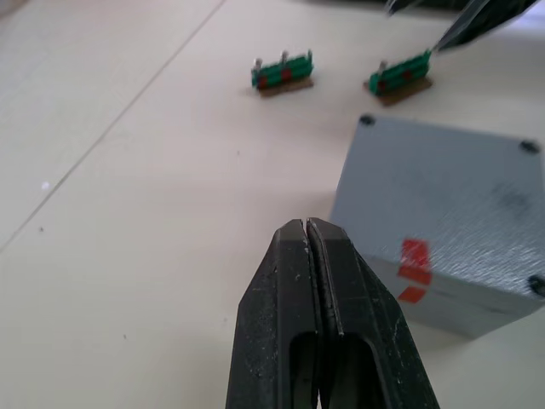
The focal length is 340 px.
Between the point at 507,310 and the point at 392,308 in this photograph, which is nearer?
the point at 392,308

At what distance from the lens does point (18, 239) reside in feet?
0.71

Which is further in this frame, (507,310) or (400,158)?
(400,158)

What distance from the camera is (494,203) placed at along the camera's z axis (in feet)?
0.40

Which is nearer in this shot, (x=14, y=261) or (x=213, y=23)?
(x=14, y=261)

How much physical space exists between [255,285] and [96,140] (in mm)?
241

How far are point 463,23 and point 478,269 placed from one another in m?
0.13

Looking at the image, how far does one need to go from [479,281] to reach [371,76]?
0.18 m

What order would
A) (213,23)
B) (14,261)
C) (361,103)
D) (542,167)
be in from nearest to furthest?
1. (542,167)
2. (14,261)
3. (361,103)
4. (213,23)

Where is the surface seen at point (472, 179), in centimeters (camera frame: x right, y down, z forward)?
(7.9, -0.9, 13.1)

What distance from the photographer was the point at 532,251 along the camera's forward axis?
11.1cm

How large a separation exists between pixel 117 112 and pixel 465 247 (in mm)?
268

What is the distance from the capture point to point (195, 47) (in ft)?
1.04

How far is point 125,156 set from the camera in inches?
9.71

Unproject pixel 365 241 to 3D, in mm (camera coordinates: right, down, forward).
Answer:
(34, 14, 121)

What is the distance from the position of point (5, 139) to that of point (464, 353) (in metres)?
0.35

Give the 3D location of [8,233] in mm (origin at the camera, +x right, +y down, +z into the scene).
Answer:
(-175, 20, 219)

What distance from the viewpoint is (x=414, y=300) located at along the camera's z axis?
0.454 feet

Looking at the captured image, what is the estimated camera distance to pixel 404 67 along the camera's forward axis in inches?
9.33

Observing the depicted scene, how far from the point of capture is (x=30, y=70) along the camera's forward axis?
1.078 feet

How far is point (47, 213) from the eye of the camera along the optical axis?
0.23 metres

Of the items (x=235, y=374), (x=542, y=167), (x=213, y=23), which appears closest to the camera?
(x=235, y=374)

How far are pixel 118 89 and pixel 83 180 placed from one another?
9.9 cm
